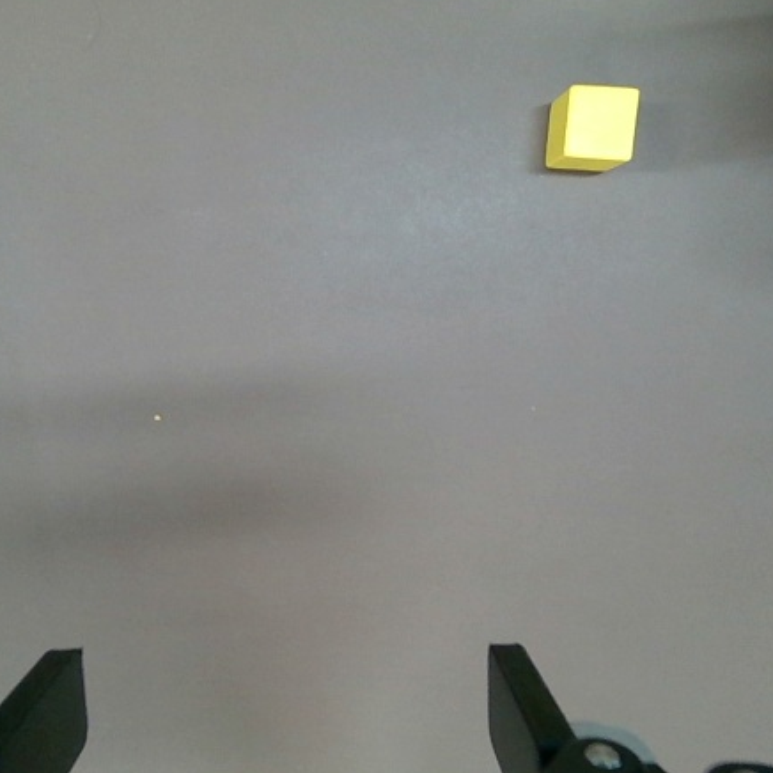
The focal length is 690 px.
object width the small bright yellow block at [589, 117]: 6.0 centimetres
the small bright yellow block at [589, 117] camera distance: 48.6 centimetres
